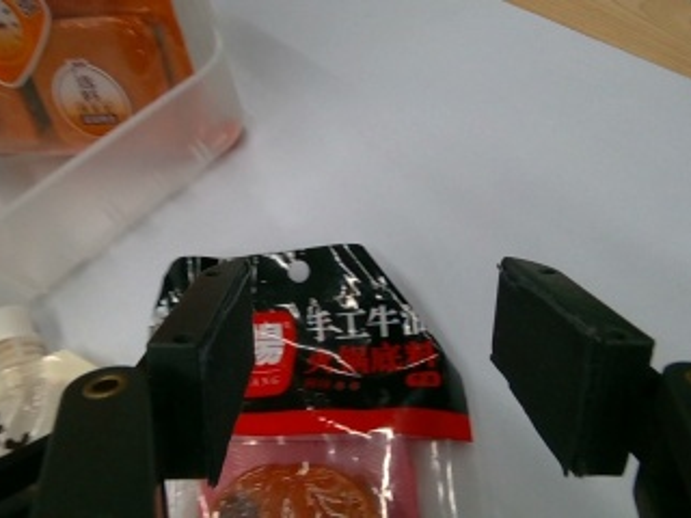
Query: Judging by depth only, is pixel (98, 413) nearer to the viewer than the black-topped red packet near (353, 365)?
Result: Yes.
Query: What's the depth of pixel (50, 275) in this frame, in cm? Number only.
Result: 21
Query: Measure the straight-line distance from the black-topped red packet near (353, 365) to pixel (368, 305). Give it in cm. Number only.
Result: 2
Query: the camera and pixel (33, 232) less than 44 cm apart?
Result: Yes.
